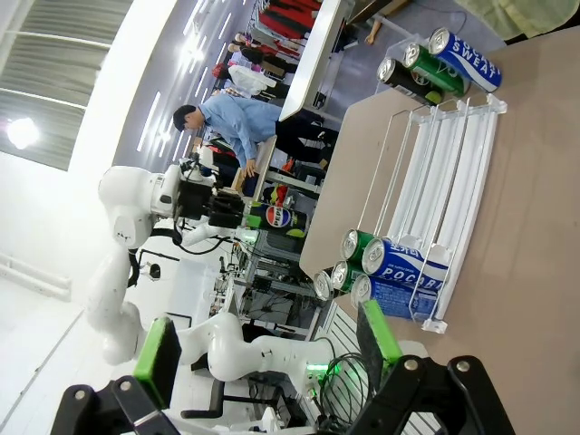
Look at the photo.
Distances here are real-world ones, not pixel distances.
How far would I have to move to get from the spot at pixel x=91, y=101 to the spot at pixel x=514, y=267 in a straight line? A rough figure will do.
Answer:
Roughly 467 centimeters
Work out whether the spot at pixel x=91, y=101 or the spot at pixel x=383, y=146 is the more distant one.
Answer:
The spot at pixel x=91, y=101
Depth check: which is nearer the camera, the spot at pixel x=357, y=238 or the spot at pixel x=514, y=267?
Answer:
The spot at pixel x=514, y=267
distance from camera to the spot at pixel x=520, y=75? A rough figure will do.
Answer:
Roughly 48 centimeters
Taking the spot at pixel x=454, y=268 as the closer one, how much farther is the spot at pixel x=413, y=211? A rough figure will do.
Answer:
Roughly 18 centimeters
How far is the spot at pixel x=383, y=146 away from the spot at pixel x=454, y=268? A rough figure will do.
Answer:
Roughly 54 centimeters
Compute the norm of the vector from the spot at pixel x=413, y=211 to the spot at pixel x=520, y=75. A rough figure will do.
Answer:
Roughly 39 centimeters
